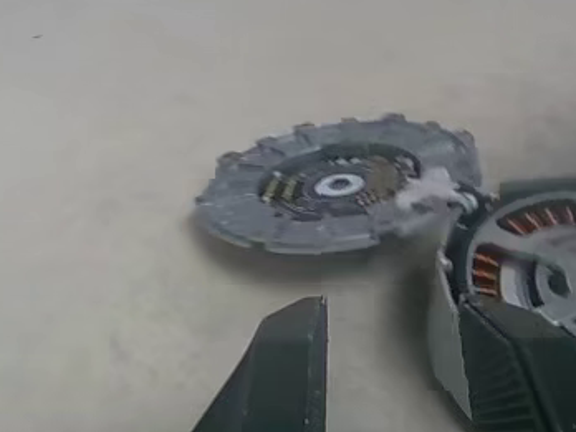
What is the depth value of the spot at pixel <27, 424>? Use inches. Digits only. 5.7
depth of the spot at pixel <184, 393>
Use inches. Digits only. 6.0
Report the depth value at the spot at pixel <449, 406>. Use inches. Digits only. 5.9
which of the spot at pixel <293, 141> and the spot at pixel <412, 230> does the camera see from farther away spot at pixel <293, 141>
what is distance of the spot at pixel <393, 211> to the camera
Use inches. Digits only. 6.7
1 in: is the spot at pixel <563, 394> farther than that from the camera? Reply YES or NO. YES
